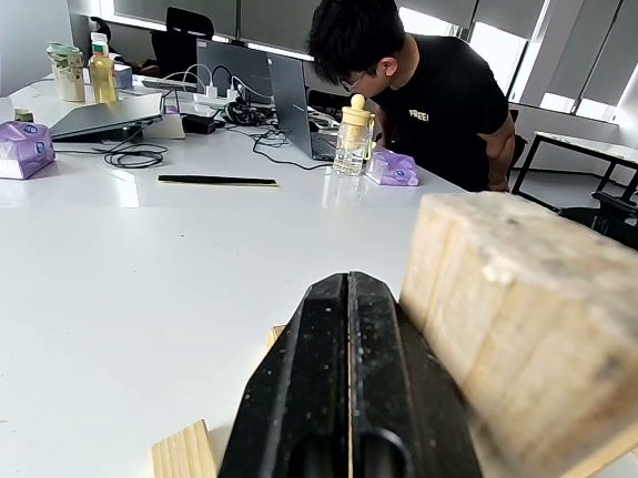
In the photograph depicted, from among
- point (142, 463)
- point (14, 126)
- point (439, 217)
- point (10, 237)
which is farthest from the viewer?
point (14, 126)

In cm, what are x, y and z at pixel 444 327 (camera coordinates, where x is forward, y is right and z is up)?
(6.7, 2.6, -1.8)

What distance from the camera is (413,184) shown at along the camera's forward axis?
34.54 inches

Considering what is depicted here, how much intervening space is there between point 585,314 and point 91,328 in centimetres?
35.9

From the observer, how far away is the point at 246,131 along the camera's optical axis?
110.4cm

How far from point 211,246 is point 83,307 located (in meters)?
0.161

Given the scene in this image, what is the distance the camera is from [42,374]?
260mm

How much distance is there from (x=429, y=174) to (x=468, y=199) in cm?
100.0

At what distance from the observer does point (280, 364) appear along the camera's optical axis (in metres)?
0.062

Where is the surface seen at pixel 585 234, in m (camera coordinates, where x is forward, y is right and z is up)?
(0.067, 0.056, 0.001)

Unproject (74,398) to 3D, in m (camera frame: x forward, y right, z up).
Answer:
(0.246, -0.175, -0.115)

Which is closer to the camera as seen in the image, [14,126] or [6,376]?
[6,376]

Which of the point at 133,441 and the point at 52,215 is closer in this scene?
the point at 133,441

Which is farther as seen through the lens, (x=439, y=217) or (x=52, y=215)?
(x=52, y=215)

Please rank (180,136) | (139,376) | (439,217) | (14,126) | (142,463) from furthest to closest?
(180,136) > (14,126) > (139,376) > (142,463) > (439,217)

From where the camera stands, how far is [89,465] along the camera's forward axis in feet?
0.679

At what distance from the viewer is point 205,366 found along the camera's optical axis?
0.934 feet

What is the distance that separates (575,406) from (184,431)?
22.9 cm

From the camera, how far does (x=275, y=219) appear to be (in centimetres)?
56.9

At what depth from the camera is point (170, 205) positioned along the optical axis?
1.817ft

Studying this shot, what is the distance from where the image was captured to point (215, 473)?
0.193 metres

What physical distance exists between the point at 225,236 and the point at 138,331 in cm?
20.2

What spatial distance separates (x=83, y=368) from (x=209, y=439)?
13.0 cm
